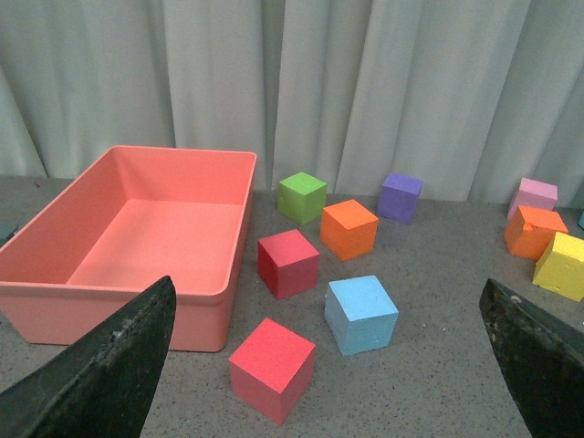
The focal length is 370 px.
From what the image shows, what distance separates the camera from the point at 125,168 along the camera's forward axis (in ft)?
2.03

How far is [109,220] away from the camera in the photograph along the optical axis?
0.58 metres

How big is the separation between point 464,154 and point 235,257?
48.9 cm

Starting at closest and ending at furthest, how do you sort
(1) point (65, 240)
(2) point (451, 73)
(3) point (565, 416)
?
(3) point (565, 416)
(1) point (65, 240)
(2) point (451, 73)

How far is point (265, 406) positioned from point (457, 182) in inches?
22.10

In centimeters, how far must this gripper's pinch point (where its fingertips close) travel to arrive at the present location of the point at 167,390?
32.8

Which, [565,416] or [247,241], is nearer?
[565,416]

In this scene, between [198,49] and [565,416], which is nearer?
[565,416]

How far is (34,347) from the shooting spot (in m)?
0.39

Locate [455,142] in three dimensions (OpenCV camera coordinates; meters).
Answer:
(0.296, -0.147, 0.653)

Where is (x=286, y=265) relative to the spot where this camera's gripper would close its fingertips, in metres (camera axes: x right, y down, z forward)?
(-0.016, 0.031, 0.343)

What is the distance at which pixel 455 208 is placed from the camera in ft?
2.33

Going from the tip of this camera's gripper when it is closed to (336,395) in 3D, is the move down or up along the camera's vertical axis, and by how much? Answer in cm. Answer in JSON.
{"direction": "down", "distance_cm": 15.6}

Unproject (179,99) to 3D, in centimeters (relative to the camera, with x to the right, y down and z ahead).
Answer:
(-19.5, -21.6, 63.0)

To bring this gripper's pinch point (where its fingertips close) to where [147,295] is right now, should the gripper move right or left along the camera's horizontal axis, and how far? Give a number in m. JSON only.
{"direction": "left", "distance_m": 0.045}

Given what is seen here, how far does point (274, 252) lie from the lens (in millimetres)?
461

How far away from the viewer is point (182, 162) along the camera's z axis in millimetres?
613

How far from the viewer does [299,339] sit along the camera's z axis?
0.35 meters

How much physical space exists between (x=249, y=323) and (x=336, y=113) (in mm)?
403

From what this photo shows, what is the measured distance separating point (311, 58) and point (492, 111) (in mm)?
325

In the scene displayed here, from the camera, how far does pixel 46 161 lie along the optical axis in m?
0.71

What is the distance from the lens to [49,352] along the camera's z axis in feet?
1.27

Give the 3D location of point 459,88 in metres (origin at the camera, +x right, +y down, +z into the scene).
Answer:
(0.282, -0.227, 0.606)

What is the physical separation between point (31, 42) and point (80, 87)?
92 mm

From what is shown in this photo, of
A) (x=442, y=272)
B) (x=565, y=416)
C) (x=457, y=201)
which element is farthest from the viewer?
(x=457, y=201)

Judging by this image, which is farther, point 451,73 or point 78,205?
point 451,73

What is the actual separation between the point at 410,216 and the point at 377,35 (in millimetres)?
298
